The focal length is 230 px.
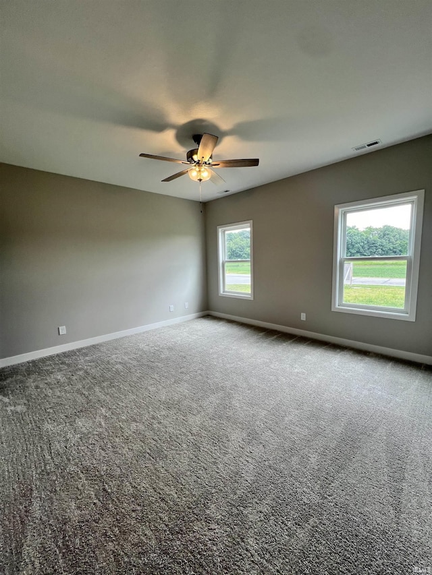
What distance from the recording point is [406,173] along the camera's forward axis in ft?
9.36

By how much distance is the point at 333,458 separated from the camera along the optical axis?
1.59 m

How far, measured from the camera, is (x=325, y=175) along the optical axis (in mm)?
3531

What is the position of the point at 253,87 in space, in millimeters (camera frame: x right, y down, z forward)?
(298, -1592, 1845)

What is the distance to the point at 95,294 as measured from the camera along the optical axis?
3.95 meters

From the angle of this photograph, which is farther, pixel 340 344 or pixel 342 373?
pixel 340 344

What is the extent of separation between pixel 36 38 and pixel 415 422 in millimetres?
3827

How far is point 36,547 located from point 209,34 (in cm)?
292

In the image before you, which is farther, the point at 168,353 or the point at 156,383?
the point at 168,353

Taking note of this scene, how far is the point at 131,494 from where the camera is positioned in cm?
137

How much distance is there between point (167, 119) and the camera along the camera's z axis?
2.22 m

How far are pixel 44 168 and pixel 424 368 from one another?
5.62m

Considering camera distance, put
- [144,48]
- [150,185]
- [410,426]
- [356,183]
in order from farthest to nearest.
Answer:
[150,185], [356,183], [410,426], [144,48]

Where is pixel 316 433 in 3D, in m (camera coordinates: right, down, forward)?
(0.78, 1.14, 1.81)

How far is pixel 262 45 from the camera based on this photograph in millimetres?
1494

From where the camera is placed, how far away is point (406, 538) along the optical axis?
3.67 feet

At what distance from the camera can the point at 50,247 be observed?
3461 mm

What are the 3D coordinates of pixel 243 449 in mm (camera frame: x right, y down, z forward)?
(196, 1169, 1669)

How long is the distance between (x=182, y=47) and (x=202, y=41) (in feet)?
0.44

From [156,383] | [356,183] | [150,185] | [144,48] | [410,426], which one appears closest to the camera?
[144,48]

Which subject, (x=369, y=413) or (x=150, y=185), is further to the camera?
(x=150, y=185)

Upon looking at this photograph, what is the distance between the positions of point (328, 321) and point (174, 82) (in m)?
3.56

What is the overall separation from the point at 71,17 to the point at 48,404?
116 inches
